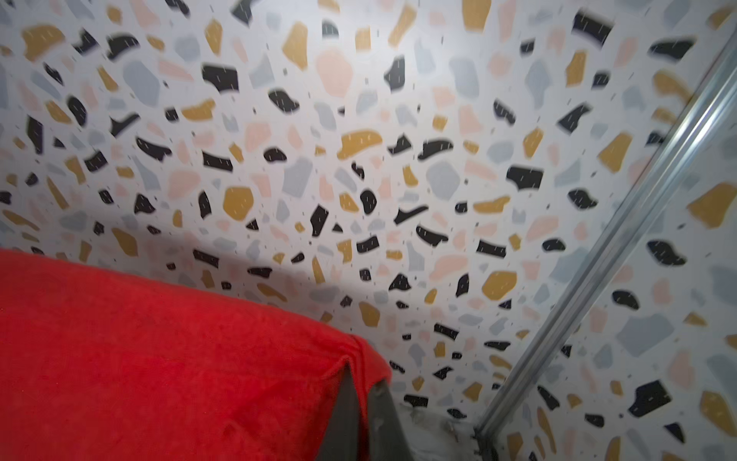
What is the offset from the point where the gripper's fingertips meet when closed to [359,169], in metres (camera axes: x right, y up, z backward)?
(-0.004, 0.141, -0.333)

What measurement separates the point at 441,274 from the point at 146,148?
55.5cm

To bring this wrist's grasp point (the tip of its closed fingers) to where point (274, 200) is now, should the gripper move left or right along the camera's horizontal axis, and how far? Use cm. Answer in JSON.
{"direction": "left", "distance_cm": 15.5}

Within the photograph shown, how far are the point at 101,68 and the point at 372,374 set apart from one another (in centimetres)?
58.2

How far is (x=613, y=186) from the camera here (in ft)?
1.322

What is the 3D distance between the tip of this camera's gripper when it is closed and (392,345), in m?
0.491

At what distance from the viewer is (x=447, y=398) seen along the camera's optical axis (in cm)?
58.4

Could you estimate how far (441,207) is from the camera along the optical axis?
1.437 feet

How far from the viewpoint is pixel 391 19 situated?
1.168 ft

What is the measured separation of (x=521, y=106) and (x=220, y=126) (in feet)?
1.526

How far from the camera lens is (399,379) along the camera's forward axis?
576 millimetres

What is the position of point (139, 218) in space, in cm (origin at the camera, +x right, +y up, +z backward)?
(-42.0, 1.8, -48.6)

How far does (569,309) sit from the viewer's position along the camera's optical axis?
1.517 ft

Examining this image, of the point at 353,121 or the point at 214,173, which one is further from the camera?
the point at 214,173

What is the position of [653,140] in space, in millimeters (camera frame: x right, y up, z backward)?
(423, 120, -377)

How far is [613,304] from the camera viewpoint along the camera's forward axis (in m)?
0.418

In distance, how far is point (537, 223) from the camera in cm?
43.3

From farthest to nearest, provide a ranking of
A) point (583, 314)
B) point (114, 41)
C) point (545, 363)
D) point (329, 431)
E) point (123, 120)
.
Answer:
point (545, 363)
point (583, 314)
point (123, 120)
point (114, 41)
point (329, 431)

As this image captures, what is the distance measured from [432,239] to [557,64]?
29.1cm

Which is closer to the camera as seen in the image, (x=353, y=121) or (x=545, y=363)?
(x=353, y=121)

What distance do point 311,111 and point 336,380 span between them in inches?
14.68

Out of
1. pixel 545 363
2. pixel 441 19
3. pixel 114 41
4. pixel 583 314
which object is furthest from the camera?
pixel 545 363

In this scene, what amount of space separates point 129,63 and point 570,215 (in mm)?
730

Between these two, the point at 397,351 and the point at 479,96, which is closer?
the point at 479,96

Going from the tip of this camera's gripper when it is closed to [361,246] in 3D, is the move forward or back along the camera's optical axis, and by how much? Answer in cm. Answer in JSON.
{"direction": "forward", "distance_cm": 38.0}

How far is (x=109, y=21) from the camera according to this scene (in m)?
0.375

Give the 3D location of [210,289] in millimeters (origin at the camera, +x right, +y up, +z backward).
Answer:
(-315, -119, -534)
